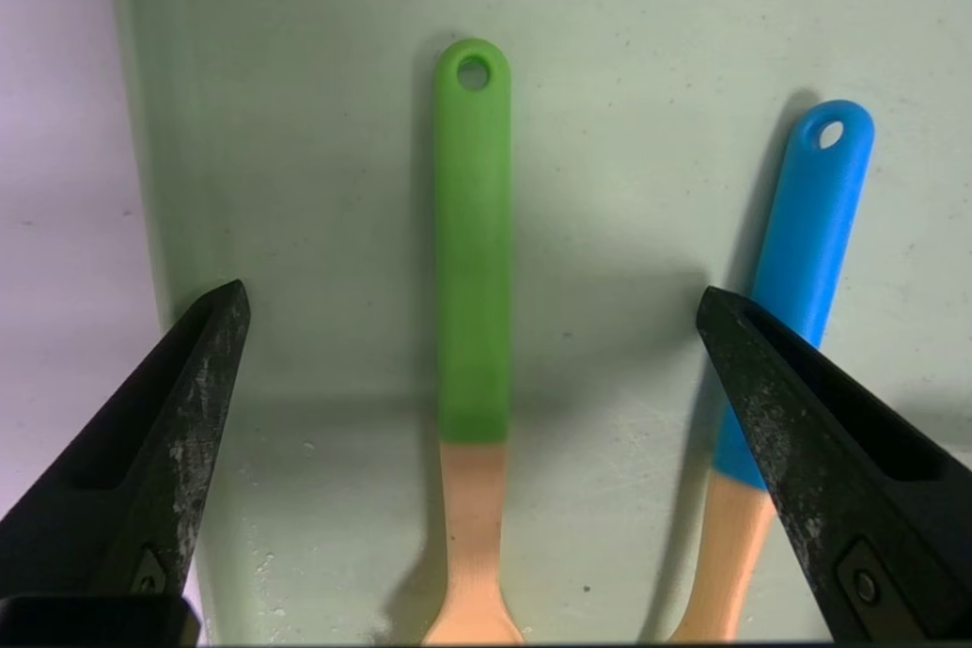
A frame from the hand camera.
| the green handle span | 7.9 cm |
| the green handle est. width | 1.4 cm |
